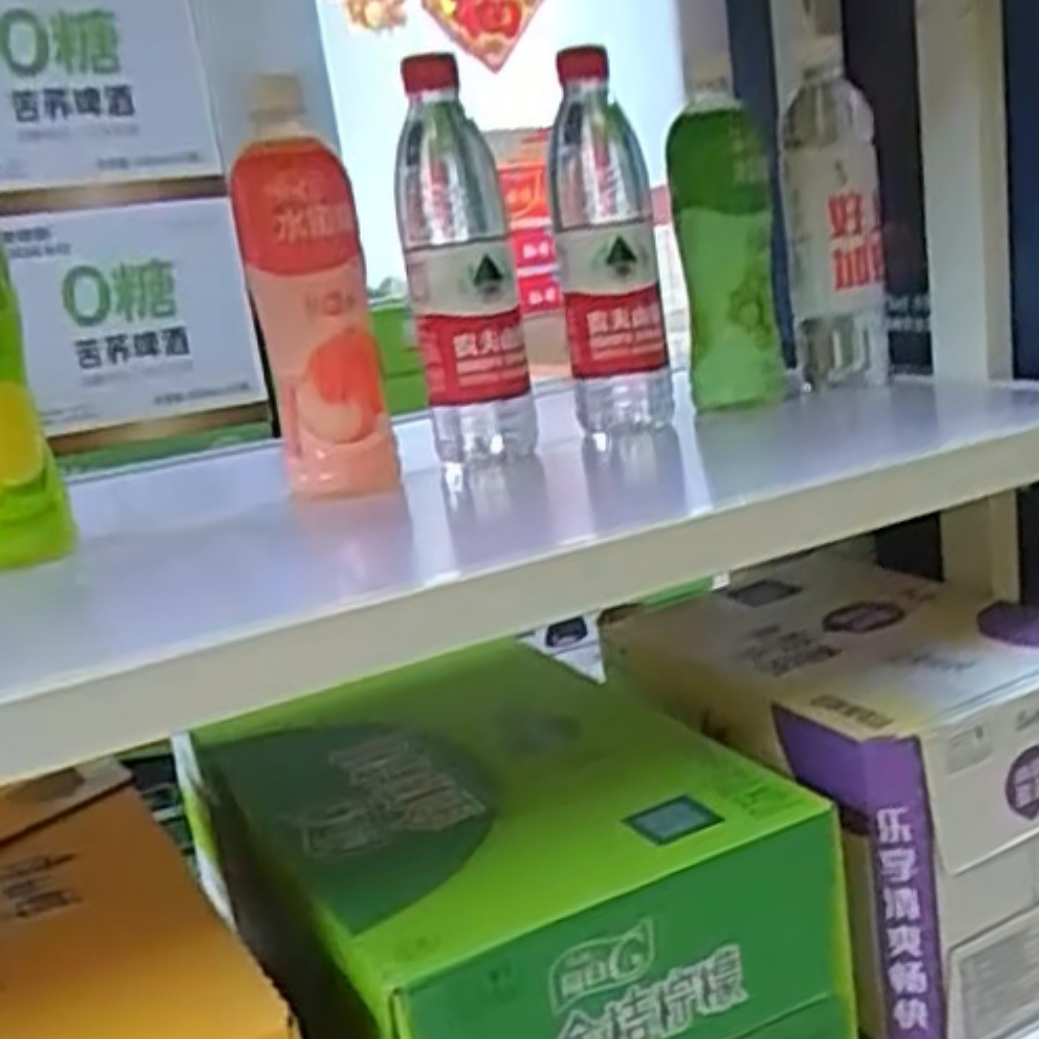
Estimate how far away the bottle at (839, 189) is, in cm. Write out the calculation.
Endpoints: (821, 34), (848, 382)
Real span ~ 24.1 cm
Span in the image = sqrt((848 - 821)**2 + (382 - 34)**2) = 349 px
Focal length ~ 1270 px
Depth = focal length * real span / span in the image = 1270 * 24.1 / 349 = 87.7 cm
